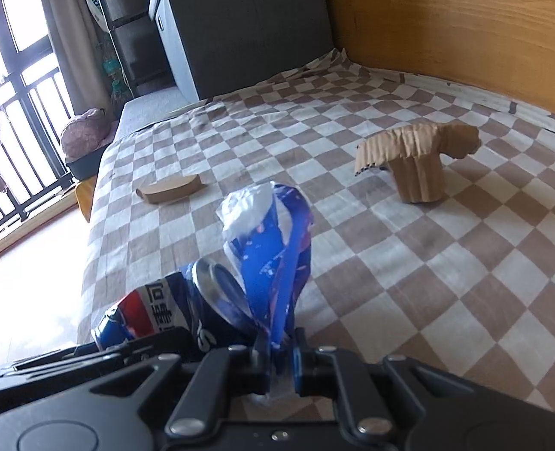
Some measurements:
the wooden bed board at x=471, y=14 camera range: 13.4 in
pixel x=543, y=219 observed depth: 8.4 in
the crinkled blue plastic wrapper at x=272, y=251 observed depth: 5.2 in
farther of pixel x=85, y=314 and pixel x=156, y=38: pixel x=156, y=38
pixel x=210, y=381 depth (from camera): 2.8 in
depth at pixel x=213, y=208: 13.1 in
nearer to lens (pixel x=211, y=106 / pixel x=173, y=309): pixel x=173, y=309
